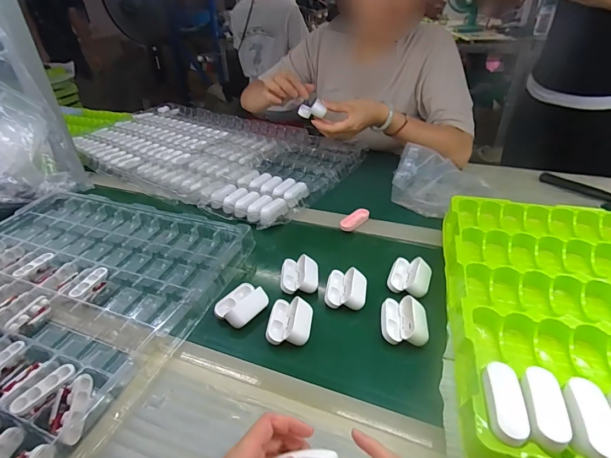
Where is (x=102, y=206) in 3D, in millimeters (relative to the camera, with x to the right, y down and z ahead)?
(-397, -44, 698)

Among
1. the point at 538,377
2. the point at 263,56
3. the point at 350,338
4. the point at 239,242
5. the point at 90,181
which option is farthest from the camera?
the point at 263,56

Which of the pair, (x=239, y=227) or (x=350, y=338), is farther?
(x=239, y=227)

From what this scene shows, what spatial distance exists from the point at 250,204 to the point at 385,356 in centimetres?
36.6

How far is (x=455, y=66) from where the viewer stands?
2.646 ft

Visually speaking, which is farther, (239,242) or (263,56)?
(263,56)

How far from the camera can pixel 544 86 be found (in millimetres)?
1049

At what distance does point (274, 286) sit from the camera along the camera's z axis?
54.9 cm

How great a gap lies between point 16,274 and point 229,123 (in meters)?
0.682

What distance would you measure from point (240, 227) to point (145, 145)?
1.598ft

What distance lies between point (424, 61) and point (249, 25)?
1427 millimetres

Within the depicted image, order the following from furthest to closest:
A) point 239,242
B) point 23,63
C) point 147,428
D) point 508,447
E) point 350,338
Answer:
point 23,63
point 239,242
point 350,338
point 147,428
point 508,447

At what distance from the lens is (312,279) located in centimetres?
53.3

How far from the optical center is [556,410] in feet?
0.977

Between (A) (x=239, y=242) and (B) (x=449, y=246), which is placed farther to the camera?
(A) (x=239, y=242)

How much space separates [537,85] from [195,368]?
1.145 meters

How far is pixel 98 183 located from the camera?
0.864 m

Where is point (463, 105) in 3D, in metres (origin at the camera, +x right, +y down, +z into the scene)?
(0.331, -0.260, 0.799)

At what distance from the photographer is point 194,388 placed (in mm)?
398

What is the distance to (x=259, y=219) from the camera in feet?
2.211

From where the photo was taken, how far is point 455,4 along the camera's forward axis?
7.531 ft

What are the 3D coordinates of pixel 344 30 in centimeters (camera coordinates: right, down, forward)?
(9.0, -47.5, 88.8)

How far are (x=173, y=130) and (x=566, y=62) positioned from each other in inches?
41.26
